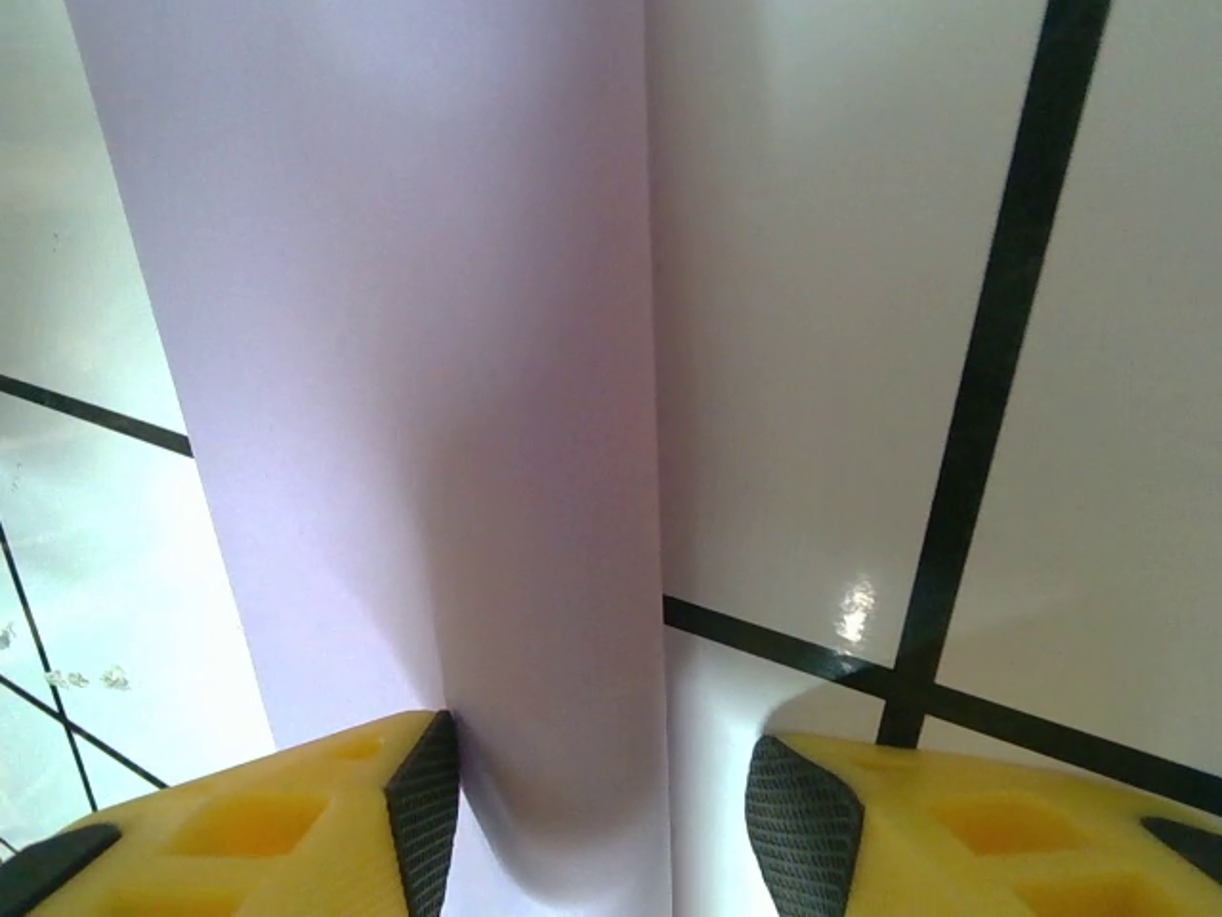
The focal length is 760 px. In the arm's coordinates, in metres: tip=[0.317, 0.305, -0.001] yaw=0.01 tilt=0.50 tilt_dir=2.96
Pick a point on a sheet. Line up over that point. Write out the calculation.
Sheet: pixel (422, 381)
Going straight down, the gripper lands at: (627, 745)
Offset right in the picture ≈ -0.019 m
Offset up in the picture ≈ 0.046 m
Picture right, in the arm's axes = (cos(yaw), sin(yaw)) = (cos(0.01), sin(0.01)) = (1.000, 0.010)
Picture up, in the arm's axes = (-sin(yaw), cos(yaw)) = (-0.010, 1.000)
Move = offset right × picture right + offset up × picture up = -0.019 × (1.000, 0.010) + 0.046 × (-0.010, 1.000) = (-0.019, 0.046) m
New position = tip + move = (0.317, 0.305) + (-0.019, 0.046) = (0.298, 0.351) m
Length of the move = √((-0.019)² + 0.046²) = 0.050 m
Lined up already (within 0.02 m)? 0.050 ≥ 0.02, so no
